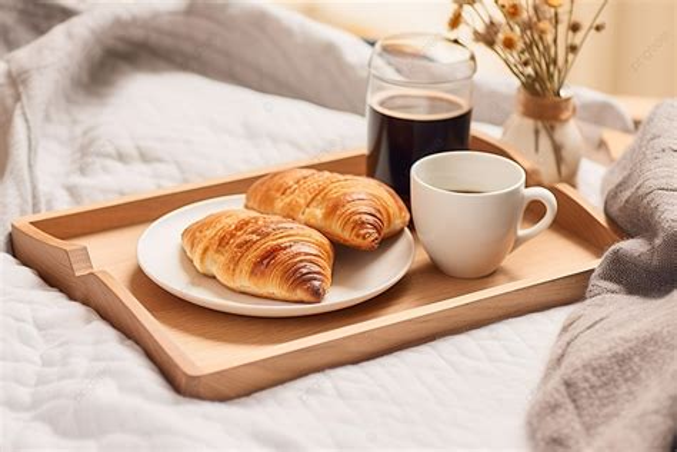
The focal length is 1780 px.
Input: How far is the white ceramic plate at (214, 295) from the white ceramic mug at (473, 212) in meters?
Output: Approximately 0.20 m
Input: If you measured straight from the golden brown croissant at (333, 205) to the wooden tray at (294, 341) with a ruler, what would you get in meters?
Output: Approximately 0.15 m
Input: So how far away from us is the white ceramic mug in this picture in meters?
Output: Approximately 1.31 m
